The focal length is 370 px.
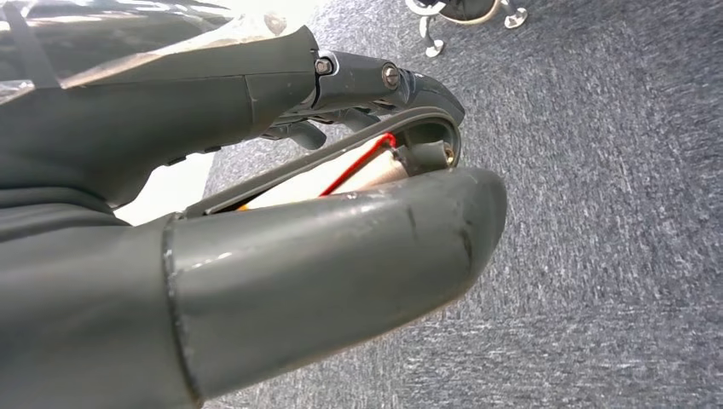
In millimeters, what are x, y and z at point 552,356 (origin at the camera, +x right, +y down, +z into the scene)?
(275, 225, 529)

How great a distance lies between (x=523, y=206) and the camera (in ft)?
2.08

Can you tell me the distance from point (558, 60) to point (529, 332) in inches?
19.83

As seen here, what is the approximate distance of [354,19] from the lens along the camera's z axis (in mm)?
1188

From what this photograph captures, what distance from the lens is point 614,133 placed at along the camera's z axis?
1.939ft

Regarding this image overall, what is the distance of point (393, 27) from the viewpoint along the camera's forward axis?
1044mm

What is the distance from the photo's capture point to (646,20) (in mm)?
627

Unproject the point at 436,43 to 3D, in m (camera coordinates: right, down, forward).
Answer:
(0.185, -0.397, 0.916)

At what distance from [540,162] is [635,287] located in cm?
24.5

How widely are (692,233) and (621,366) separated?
204mm

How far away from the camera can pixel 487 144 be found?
722 mm

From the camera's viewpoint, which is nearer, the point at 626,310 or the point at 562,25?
the point at 626,310

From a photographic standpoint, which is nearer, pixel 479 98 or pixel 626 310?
pixel 626 310

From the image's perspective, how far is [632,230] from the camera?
52.9 cm

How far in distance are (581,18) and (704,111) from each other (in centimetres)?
28.8

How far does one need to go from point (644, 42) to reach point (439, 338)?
613 mm

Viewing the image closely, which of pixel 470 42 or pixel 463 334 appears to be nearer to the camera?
pixel 463 334

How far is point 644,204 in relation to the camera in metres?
0.53

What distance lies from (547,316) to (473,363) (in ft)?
0.45

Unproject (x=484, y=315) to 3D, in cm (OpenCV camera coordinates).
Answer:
(20.2, 18.9, 60.5)

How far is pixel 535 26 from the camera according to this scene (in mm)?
755
